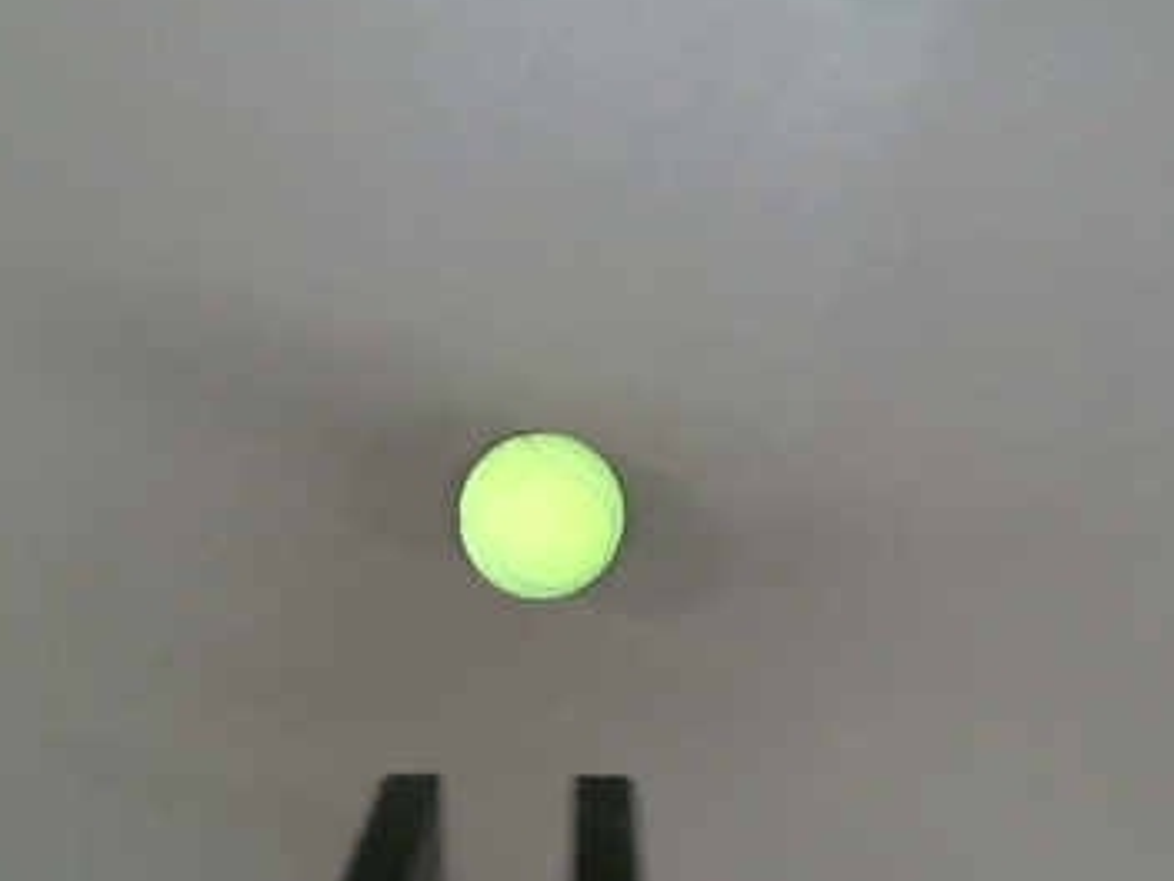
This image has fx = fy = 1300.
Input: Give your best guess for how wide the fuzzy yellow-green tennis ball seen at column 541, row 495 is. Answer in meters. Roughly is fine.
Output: 0.06
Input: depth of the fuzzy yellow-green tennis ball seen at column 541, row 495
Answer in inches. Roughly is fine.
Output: 19
